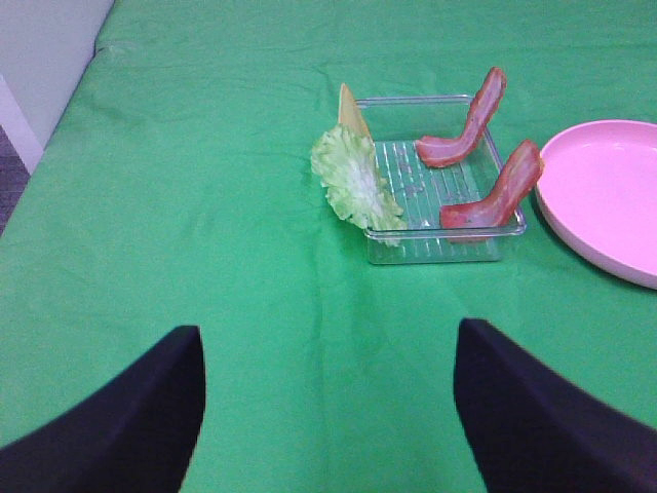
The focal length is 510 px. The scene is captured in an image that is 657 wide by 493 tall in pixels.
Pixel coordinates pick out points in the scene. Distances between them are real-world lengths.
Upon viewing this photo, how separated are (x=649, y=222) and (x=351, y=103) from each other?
30.2 cm

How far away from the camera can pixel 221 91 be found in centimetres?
63.1

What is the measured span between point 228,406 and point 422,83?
457 mm

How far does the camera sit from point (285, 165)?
21.19 inches

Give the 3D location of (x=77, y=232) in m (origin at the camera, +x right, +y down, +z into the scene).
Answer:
(-0.232, 0.008, 0.476)

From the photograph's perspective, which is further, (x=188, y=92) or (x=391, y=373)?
(x=188, y=92)

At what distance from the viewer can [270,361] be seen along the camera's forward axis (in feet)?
1.273

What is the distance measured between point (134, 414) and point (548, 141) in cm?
51.8

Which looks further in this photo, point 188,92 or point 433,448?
point 188,92

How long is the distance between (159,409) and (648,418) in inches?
15.17

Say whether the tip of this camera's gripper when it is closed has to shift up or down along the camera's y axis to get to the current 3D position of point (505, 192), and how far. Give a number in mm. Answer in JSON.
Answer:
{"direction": "up", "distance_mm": 59}

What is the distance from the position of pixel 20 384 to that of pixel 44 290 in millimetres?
85

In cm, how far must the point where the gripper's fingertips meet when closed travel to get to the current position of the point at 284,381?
27.2

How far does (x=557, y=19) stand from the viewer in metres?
0.759

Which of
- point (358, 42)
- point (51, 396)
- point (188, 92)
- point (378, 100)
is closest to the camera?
point (51, 396)

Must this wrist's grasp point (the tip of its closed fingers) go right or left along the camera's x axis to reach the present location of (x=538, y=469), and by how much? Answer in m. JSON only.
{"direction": "right", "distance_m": 0.033}

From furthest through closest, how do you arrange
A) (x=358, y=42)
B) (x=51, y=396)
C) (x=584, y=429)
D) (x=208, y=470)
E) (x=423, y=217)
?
(x=358, y=42), (x=423, y=217), (x=51, y=396), (x=208, y=470), (x=584, y=429)

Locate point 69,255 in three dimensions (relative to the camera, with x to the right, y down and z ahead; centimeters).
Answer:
(-23.1, 2.8, 45.9)

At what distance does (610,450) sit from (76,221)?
50.2 cm

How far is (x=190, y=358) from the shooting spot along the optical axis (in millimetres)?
108

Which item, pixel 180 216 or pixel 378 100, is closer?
pixel 180 216

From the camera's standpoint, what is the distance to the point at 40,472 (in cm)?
6.4

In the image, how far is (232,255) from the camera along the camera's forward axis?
18.03 inches

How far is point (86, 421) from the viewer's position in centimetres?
7.8

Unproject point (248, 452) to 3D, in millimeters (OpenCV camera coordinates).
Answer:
(-52, 154, 343)

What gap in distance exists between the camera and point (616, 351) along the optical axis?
1.294ft

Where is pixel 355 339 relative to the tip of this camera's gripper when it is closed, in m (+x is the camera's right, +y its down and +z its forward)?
(0.023, 0.060, 0.280)
